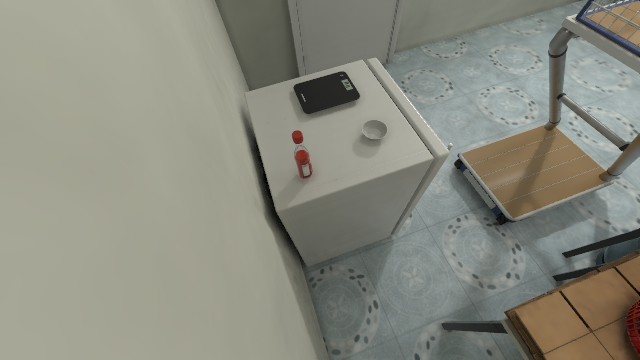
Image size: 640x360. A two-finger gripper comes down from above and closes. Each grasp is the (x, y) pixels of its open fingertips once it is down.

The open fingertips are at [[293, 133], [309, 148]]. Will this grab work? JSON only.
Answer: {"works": true}

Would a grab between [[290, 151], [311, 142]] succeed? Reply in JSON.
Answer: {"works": true}

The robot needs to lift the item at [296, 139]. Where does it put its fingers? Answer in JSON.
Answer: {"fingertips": [[287, 150], [310, 136]]}

